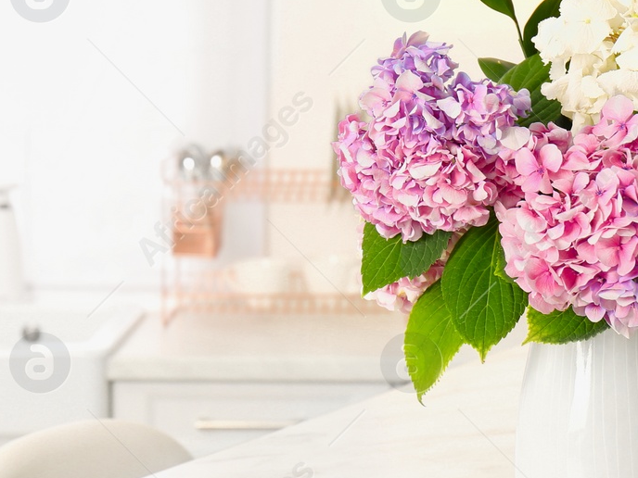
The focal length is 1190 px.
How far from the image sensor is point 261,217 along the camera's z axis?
257 centimetres

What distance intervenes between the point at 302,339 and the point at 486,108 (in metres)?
1.45

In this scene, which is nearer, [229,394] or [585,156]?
[585,156]

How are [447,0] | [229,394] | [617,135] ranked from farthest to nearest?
1. [447,0]
2. [229,394]
3. [617,135]

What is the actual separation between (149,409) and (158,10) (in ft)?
2.99

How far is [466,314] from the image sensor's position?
825 millimetres

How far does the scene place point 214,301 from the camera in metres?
2.43

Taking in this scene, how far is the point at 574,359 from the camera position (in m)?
0.86

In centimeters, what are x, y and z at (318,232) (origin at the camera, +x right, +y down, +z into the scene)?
(0, -1, 256)

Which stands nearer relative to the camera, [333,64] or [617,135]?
[617,135]

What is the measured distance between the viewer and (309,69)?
2516 millimetres

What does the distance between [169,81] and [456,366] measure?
111cm

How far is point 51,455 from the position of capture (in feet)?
3.86

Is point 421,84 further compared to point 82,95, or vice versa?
point 82,95

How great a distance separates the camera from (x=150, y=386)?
2.05m

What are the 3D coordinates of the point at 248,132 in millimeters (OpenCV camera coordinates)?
(-151, -230, 2536)

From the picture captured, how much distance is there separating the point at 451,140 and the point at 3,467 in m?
0.58

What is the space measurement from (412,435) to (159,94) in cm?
145

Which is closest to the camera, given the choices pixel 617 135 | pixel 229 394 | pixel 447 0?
pixel 617 135

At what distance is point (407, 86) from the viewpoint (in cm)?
80

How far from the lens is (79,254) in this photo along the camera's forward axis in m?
2.59

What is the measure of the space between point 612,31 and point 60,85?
6.28ft

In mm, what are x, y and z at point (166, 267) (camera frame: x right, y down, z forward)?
(-327, 60, 2528)
